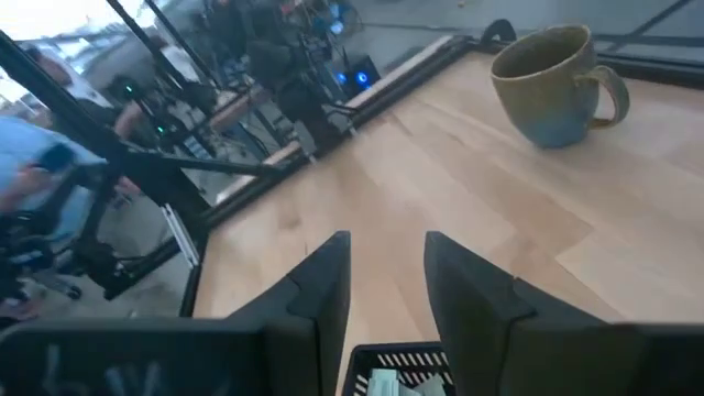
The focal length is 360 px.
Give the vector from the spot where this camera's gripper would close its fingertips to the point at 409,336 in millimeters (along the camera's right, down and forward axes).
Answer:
(47, 115, 234)

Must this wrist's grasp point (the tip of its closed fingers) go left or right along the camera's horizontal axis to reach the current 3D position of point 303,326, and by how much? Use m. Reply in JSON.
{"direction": "left", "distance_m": 0.018}

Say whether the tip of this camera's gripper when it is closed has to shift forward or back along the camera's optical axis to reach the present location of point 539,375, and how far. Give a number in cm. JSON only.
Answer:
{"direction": "back", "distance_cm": 5.6}

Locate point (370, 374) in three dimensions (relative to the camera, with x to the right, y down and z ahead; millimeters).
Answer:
(17, 148, 297)

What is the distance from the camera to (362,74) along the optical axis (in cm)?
148.2

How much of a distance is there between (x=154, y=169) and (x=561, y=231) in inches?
25.77

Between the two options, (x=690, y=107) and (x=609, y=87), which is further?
(x=690, y=107)

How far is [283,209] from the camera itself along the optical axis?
2.183 feet

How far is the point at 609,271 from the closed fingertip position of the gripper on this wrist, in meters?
0.278

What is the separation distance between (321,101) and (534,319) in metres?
0.691

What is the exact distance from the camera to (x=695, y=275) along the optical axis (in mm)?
260

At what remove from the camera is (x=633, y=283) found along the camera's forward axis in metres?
0.278

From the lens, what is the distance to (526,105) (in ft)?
1.250

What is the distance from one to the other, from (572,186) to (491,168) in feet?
0.338

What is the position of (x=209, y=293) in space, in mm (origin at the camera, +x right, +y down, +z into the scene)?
(-232, 158, 586)

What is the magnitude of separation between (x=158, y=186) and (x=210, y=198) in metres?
0.111

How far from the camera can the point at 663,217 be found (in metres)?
0.302

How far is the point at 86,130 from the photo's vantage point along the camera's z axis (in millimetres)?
586

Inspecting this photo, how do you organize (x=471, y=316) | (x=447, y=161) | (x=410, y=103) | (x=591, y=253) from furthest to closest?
(x=410, y=103)
(x=447, y=161)
(x=591, y=253)
(x=471, y=316)

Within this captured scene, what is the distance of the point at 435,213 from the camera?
1.471 ft

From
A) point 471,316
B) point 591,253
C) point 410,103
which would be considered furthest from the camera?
point 410,103

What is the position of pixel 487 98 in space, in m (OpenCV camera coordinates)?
(0.224, -0.161, 0.580)

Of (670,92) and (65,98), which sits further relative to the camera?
(65,98)

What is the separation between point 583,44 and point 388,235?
300mm

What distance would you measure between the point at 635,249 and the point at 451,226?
0.567ft

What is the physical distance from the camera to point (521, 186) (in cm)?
40.8

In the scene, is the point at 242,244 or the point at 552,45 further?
the point at 242,244
